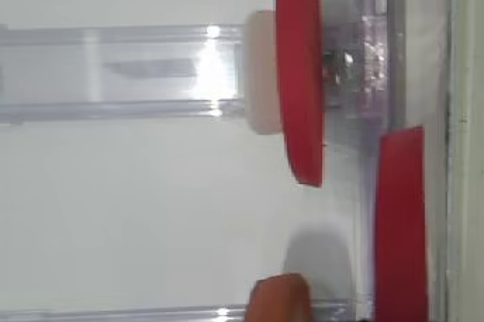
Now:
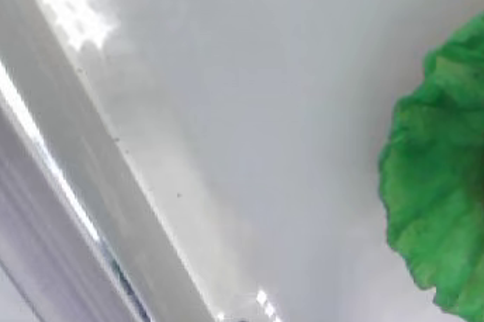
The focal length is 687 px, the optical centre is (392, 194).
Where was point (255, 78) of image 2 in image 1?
out of view
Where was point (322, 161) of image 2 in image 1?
out of view
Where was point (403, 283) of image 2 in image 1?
out of view
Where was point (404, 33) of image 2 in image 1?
out of view
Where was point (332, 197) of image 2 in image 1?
out of view
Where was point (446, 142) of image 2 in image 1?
out of view
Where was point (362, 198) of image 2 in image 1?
out of view
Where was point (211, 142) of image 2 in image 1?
out of view
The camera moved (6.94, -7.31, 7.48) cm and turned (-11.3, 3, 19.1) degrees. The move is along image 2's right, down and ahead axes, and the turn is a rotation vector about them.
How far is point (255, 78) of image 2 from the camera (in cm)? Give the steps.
In image 1: out of view, so can't triangulate
Estimated depth ~ 18.9 cm
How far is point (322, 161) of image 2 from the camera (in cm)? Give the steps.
In image 1: out of view, so can't triangulate
Estimated depth ~ 20.3 cm
